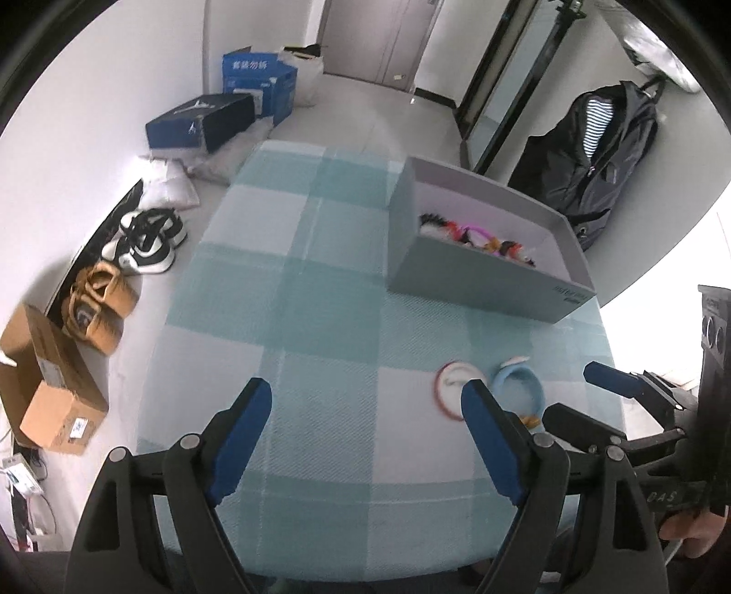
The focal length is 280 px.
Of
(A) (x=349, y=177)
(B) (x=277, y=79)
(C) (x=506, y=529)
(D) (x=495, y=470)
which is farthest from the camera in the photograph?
(B) (x=277, y=79)

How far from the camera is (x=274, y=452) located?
0.442 feet

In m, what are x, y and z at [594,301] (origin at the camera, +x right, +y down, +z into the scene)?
(0.298, 0.001, 0.277)

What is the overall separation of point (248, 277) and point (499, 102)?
4.347 ft

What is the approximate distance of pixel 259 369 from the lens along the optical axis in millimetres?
158

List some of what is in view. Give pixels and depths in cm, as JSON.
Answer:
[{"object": "badge", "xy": [455, 386], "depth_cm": 18.1}]

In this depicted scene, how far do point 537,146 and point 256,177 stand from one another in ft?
1.932

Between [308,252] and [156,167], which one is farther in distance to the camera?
[156,167]

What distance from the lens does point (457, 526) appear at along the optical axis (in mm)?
129

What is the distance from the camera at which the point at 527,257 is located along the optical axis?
0.911ft

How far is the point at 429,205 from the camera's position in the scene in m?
0.250

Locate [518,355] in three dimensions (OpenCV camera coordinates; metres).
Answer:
(0.129, 0.048, 0.209)

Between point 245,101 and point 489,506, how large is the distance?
1166 millimetres

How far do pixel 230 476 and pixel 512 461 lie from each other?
0.270 ft

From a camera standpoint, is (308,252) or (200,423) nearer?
(200,423)

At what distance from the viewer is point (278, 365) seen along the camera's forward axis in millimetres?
162

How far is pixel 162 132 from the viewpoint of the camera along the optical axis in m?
0.606

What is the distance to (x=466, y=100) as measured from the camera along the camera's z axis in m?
1.602
